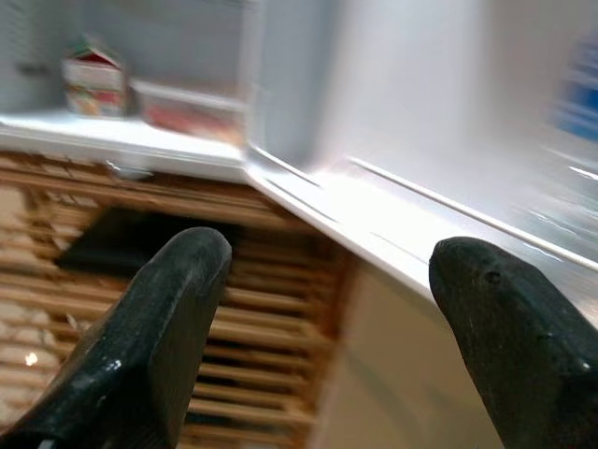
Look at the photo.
- Before I do anything, I need to know how wide the small carton seen at (92, 69) is. Answer in m. Roughly is fine.
- 0.08 metres
